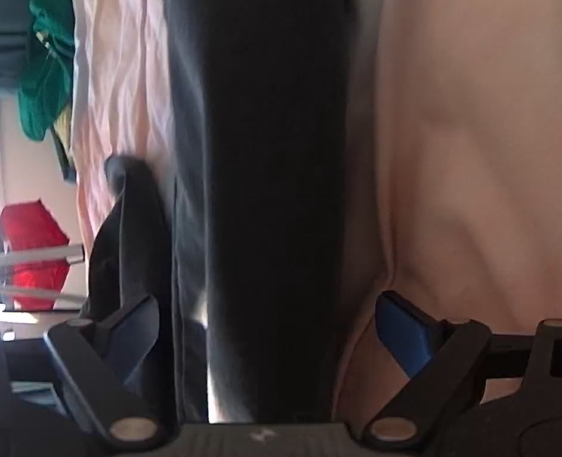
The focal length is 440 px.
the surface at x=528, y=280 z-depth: 12.0 centimetres
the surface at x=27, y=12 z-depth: 136.0 centimetres
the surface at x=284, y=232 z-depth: 12.9 centimetres
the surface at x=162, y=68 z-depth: 38.0 centimetres
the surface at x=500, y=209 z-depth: 12.5 centimetres
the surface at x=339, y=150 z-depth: 13.3 centimetres
